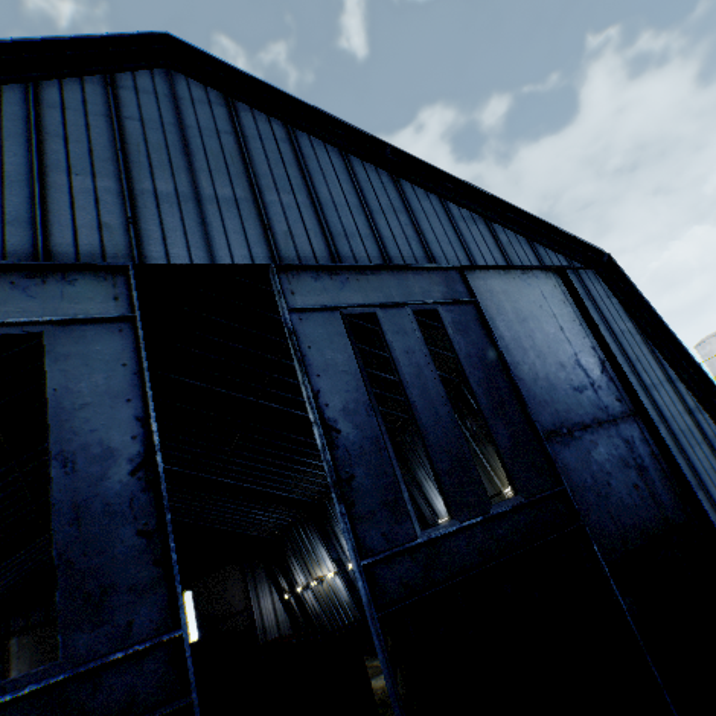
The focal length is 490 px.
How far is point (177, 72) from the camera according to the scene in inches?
445

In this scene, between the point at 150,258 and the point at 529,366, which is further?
the point at 529,366

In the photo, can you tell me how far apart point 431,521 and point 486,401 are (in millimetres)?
18159

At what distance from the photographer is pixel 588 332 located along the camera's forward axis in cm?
1239

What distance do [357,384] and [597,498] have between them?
560 cm

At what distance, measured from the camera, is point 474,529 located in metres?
8.20

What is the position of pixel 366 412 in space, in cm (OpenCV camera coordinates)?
(19, 93, 855)

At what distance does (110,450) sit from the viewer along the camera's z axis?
6.87 m

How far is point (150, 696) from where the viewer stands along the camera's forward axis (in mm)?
5797

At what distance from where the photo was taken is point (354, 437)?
8224mm

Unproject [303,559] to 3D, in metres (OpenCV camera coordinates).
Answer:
(-4.38, 17.23, 43.23)

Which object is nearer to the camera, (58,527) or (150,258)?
(58,527)

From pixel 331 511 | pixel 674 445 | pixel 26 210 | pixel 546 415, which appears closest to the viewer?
pixel 26 210

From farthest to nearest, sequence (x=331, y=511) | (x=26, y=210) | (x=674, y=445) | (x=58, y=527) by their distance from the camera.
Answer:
(x=331, y=511) → (x=674, y=445) → (x=26, y=210) → (x=58, y=527)

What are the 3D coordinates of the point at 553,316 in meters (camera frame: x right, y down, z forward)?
(5.11, -1.09, 12.17)

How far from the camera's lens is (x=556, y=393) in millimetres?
10792

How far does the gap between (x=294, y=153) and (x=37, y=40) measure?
16.7 ft

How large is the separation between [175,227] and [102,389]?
3445mm

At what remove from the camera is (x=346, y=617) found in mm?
39435

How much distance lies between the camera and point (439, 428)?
894 centimetres

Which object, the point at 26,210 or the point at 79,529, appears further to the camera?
the point at 26,210

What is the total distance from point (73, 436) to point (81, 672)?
2.70 metres

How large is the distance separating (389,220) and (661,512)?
29.6 feet
